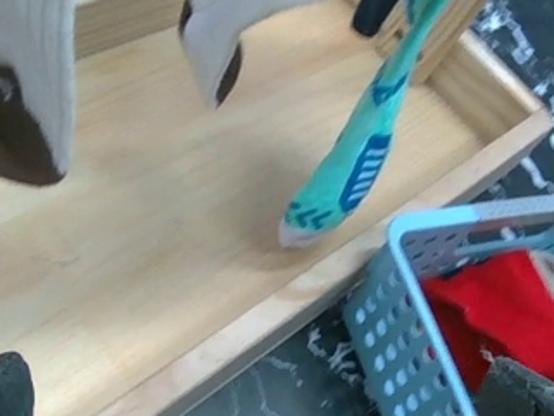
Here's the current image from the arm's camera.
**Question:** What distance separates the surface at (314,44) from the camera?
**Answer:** around 58cm

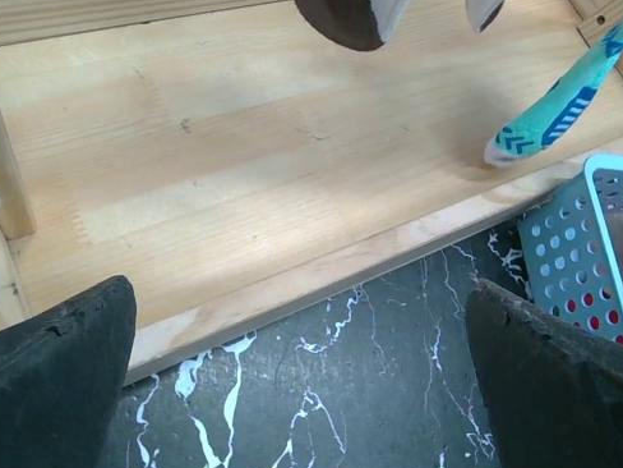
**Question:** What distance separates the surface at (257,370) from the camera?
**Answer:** around 32cm

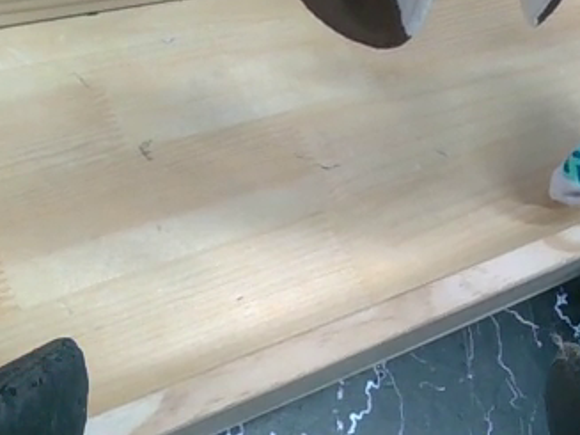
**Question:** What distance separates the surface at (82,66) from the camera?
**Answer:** around 39cm

